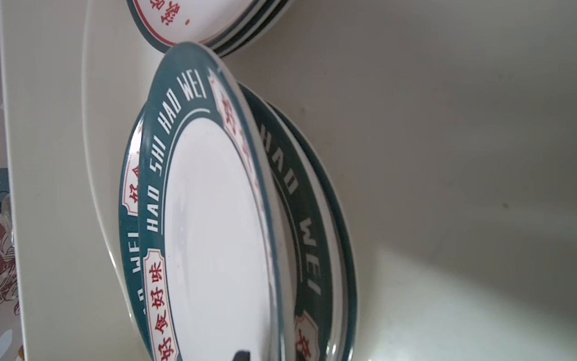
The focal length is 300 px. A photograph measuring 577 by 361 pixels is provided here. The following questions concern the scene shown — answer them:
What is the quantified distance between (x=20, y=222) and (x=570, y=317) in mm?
275

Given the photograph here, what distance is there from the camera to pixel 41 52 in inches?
7.32

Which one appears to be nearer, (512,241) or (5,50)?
(512,241)

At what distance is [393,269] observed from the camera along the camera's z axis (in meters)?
0.12

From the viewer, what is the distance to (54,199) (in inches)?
7.81

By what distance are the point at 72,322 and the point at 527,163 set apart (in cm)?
27.6

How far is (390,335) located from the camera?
12.7 centimetres

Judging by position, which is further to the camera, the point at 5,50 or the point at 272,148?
the point at 5,50

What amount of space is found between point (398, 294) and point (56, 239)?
0.22 metres

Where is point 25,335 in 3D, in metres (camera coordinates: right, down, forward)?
(-0.180, 0.099, 0.190)

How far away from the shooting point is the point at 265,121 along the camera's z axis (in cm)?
12.2

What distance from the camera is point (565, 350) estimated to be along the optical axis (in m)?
0.09

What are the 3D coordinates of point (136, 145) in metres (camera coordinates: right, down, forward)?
(-0.103, -0.022, 0.199)

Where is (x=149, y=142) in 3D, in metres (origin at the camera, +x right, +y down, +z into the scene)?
(-0.087, -0.022, 0.184)

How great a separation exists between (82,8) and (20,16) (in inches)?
1.40

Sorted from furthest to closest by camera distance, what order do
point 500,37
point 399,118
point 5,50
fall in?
point 5,50, point 399,118, point 500,37

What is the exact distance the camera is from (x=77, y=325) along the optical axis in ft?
0.69

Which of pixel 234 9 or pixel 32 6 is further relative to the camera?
pixel 32 6

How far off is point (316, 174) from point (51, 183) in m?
0.19

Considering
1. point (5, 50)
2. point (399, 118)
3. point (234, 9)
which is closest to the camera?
point (399, 118)

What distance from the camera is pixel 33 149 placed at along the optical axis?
18.8 centimetres

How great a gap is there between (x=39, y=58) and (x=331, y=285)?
219 millimetres

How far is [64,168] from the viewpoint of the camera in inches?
7.90
